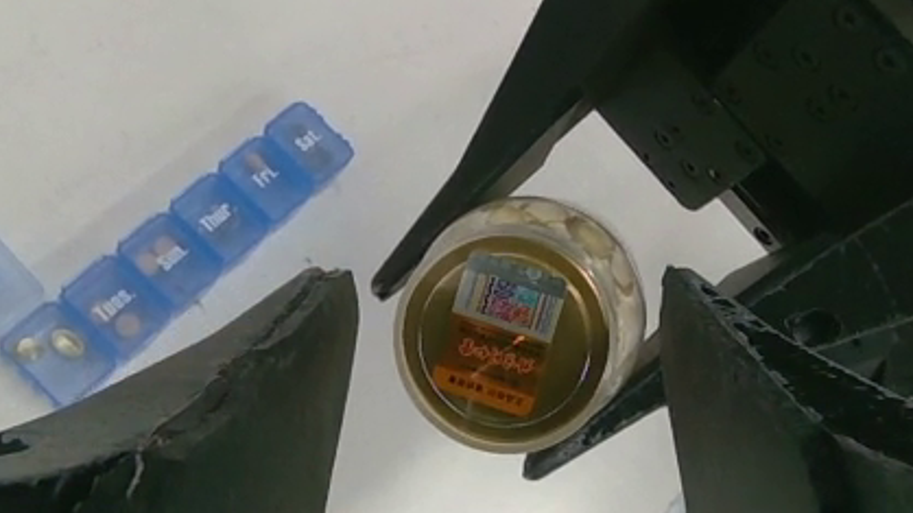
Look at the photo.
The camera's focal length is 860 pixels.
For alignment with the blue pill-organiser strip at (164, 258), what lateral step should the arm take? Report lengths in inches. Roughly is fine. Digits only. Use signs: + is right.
-6
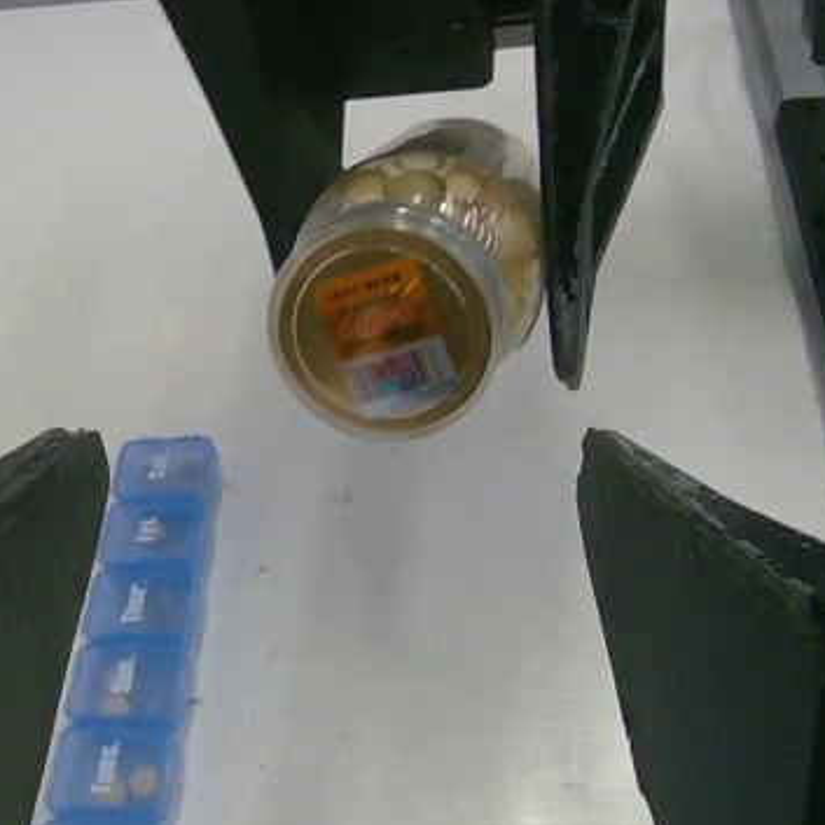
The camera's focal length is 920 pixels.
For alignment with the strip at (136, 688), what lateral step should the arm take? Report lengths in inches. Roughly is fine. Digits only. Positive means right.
-3
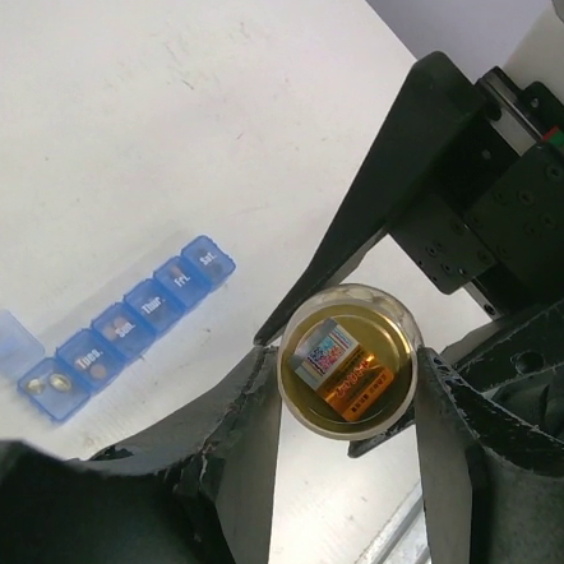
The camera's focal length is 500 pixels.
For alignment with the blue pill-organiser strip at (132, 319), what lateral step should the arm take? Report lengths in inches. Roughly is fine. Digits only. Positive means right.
-6
